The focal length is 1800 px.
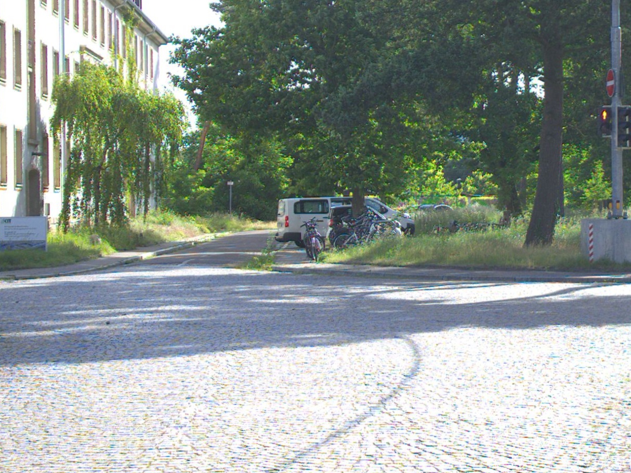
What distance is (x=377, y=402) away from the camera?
540 inches

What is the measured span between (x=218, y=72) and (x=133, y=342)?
125 ft

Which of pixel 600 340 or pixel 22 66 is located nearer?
pixel 600 340

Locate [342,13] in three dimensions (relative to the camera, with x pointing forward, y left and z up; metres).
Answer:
(55.41, -0.84, 6.79)

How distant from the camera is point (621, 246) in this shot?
124 feet

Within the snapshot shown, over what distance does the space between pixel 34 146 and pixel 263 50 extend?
10780 millimetres

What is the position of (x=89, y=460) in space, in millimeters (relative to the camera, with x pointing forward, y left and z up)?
(10905, 1357, -1335)

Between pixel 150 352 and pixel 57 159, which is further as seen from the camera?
pixel 57 159

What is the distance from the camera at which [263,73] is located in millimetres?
57947

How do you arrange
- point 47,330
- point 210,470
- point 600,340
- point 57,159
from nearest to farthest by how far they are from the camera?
point 210,470 < point 600,340 < point 47,330 < point 57,159

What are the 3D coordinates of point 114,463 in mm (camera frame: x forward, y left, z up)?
(10645, 1180, -1326)

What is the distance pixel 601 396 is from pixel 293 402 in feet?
8.37

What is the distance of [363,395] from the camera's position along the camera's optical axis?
14089 mm

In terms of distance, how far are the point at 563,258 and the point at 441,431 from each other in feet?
88.8

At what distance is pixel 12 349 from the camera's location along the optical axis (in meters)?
19.4

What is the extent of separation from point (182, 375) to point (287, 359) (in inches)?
68.0

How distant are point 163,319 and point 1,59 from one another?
1426 inches

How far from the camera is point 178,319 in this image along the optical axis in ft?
77.2

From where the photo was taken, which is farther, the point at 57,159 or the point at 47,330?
the point at 57,159

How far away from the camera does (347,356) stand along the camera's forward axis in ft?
57.7

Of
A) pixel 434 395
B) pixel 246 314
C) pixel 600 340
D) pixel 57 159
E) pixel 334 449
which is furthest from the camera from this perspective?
pixel 57 159

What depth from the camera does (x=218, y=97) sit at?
58223 millimetres

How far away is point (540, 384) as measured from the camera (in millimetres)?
15313
